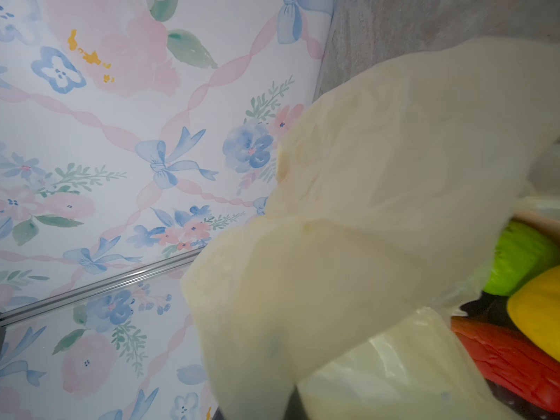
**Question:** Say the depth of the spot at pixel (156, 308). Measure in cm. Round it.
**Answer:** About 75 cm.

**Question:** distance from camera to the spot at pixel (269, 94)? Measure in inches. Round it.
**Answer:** About 20 in from the camera.

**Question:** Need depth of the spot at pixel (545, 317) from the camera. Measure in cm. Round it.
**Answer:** I'd estimate 18 cm.

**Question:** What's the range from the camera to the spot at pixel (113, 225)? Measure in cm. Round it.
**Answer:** About 61 cm from the camera.

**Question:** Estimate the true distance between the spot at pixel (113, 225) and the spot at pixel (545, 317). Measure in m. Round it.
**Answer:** Approximately 0.77 m.

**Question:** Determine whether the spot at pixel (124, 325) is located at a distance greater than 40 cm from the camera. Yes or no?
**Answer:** yes

